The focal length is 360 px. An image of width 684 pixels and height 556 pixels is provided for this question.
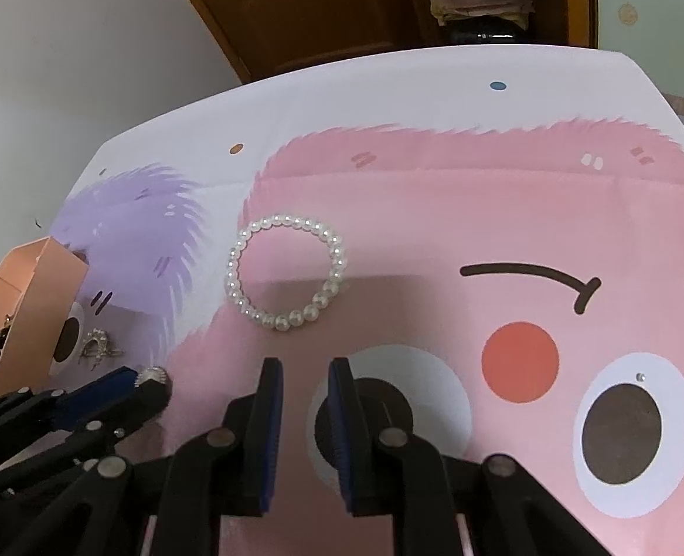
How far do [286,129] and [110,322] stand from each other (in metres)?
0.200

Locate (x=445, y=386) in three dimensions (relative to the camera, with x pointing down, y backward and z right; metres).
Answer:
(0.044, -0.138, 0.043)

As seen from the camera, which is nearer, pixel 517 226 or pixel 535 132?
pixel 517 226

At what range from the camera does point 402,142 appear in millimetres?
218

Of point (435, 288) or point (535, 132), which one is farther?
point (535, 132)

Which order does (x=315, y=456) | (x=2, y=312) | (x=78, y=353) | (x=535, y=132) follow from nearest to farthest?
1. (x=315, y=456)
2. (x=535, y=132)
3. (x=78, y=353)
4. (x=2, y=312)

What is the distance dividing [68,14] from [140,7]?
1.055 feet

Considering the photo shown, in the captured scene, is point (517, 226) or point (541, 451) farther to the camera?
point (517, 226)

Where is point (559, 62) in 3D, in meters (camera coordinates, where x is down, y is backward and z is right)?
(-0.178, -0.221, 0.190)

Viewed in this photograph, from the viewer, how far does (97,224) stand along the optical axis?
0.298 meters

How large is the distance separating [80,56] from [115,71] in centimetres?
14.9

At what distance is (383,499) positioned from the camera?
6.6cm

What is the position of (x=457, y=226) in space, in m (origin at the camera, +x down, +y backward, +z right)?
(-0.026, -0.175, 0.059)

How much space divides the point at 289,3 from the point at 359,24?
0.294 m

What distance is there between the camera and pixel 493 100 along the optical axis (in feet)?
0.707

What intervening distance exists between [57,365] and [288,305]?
0.691 ft

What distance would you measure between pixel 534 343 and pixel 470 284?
0.041 metres

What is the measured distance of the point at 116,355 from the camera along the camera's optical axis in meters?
0.199

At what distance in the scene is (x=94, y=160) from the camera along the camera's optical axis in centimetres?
40.1

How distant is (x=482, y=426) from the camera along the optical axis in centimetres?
12.6

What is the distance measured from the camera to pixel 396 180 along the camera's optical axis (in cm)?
20.2

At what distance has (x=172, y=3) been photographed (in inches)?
39.16

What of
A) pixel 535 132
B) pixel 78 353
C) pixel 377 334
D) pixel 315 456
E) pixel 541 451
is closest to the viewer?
pixel 541 451
